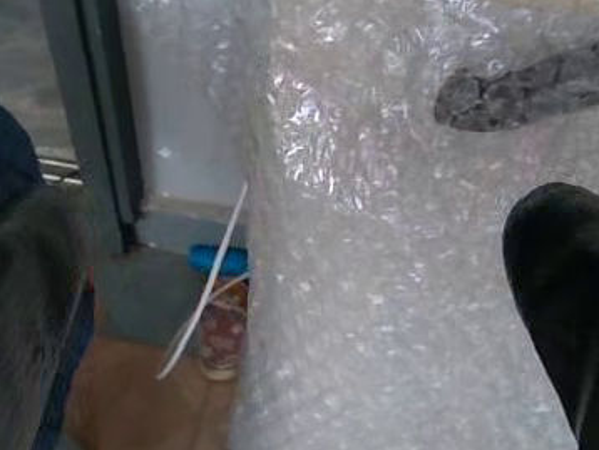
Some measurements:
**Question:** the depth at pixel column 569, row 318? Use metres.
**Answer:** 0.087

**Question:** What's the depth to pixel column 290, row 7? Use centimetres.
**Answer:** 18.6

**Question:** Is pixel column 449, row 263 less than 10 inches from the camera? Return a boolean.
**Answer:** true

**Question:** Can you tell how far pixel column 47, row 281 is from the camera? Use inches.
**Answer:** 3.3

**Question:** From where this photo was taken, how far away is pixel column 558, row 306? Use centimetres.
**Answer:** 9.0

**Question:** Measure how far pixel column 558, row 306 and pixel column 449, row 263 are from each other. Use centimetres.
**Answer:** 12.8

